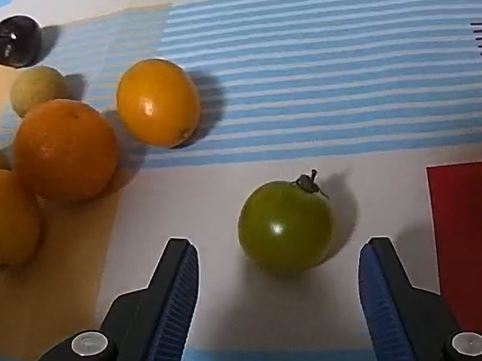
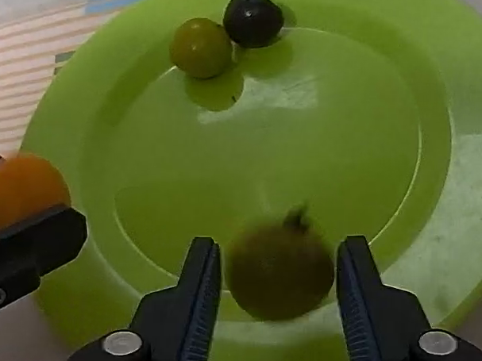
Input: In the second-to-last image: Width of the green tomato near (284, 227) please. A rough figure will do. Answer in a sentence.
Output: The breadth of the green tomato near (284, 227) is about 3 cm.
